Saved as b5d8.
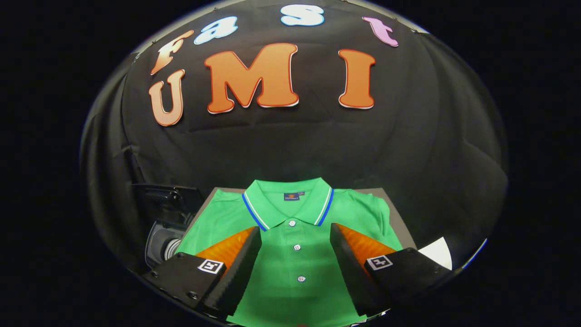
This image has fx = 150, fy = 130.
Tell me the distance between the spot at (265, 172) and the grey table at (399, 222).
59.2 cm
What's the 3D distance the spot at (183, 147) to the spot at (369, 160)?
96.9 cm
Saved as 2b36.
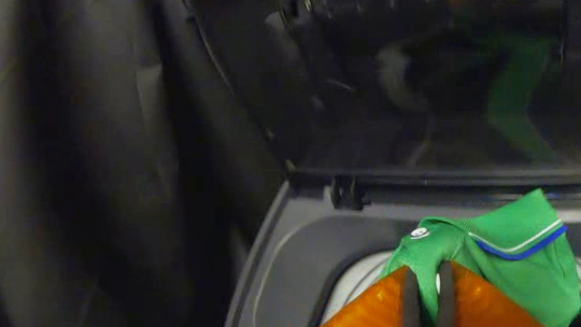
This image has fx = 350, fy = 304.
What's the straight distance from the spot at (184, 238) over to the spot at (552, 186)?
72.6 cm
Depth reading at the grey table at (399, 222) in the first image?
26.2 cm
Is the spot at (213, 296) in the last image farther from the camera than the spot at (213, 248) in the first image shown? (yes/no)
yes
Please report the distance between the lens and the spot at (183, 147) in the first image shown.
60.6 cm
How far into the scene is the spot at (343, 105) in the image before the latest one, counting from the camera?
51.9 cm
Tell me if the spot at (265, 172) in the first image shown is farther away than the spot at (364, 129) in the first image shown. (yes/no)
yes
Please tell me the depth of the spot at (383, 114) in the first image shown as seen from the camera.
52.8 cm
